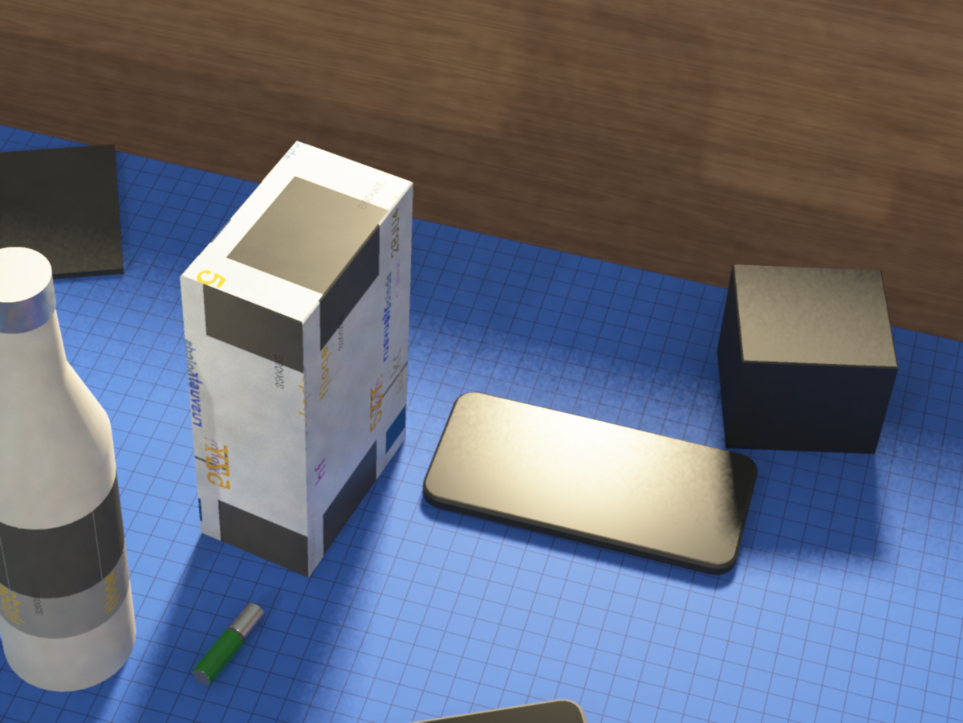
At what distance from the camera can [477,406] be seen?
106.5 cm

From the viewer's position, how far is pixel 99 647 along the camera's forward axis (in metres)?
0.932

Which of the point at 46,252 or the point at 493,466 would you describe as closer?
the point at 493,466

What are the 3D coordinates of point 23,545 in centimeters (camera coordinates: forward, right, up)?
(87.0, -18.9, -7.6)

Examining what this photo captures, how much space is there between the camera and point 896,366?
1.020 m

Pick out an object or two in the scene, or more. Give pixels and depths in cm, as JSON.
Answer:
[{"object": "battery", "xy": [228, 643], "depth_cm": 95.5}, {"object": "box", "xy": [299, 354], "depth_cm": 88.6}]

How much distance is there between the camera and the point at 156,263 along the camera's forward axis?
1138 millimetres

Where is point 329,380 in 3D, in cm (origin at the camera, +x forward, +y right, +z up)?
(92.5, -6.7, -0.8)

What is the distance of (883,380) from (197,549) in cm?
34.2

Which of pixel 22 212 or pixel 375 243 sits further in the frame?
pixel 22 212

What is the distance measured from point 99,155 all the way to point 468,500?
0.326m

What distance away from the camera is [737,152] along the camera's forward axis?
1310 millimetres

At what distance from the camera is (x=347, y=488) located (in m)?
1.001

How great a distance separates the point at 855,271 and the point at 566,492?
0.188 meters

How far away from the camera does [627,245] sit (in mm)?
1390

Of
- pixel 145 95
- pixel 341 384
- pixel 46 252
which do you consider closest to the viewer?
pixel 341 384

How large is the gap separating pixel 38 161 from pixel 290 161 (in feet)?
0.968

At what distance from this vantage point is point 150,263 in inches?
44.80
